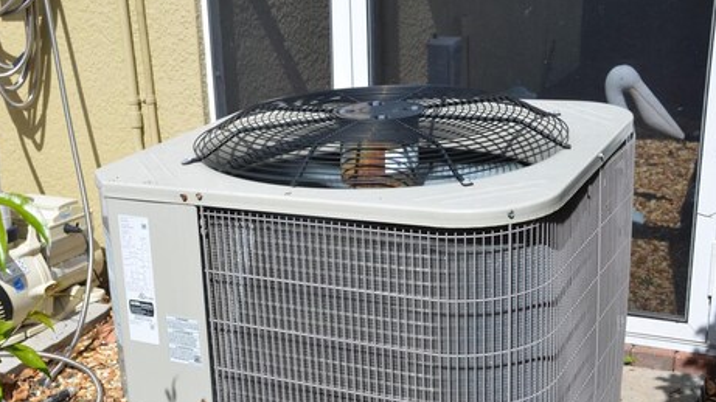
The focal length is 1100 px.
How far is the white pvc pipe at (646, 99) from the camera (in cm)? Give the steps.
Opposite edges: (620, 64), (678, 140)
Actual span: about 34.0 cm
Span in the image = sqrt((678 - 620)^2 + (140 - 64)^2) = 96 px
Distance = focal length * actual span / span in the image = 1100 * 34.0 / 96 = 389.6 cm
